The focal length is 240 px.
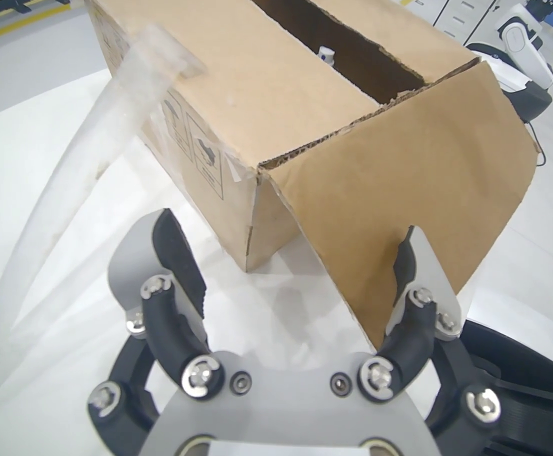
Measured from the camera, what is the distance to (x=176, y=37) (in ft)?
0.477

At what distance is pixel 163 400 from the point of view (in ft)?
0.635

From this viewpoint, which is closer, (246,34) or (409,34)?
(246,34)

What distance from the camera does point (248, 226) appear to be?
0.158 m

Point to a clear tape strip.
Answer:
(79, 166)

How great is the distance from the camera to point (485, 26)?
1785 millimetres

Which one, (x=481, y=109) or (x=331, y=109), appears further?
(x=481, y=109)

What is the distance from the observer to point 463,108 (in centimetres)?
18.2

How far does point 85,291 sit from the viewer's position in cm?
22.0

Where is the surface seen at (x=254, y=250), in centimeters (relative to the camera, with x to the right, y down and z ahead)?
(-1.8, 1.9, 20.3)

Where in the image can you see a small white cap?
(326, 54)

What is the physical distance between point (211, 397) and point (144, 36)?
7.11 inches

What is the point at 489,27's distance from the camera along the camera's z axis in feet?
5.792

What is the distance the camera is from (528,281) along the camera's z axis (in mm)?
1031

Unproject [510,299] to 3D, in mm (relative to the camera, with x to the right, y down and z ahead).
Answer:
(645, 203, 600)

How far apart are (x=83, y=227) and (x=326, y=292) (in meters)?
0.257

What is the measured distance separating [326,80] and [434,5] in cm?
446.8

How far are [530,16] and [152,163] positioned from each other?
2.245 m

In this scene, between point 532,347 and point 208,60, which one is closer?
point 208,60
